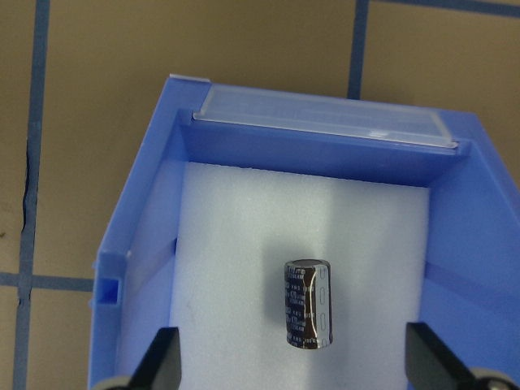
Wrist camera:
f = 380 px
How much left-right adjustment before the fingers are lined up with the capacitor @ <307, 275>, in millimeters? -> right: 17
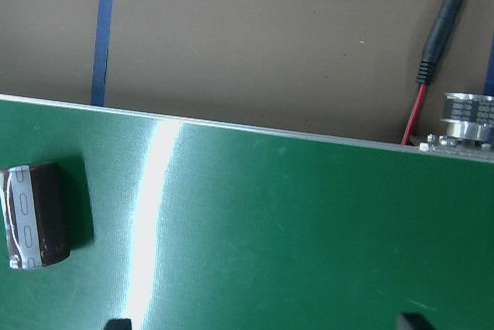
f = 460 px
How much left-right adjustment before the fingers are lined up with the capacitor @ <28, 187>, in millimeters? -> left: 115
